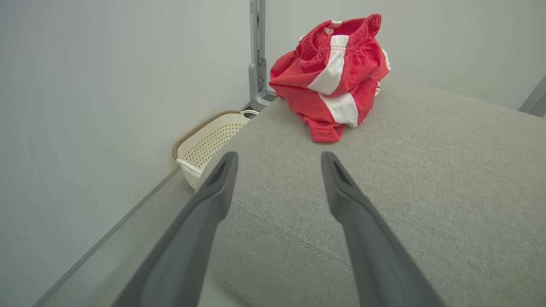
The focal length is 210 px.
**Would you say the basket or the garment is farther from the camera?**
basket

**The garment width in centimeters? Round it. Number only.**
15

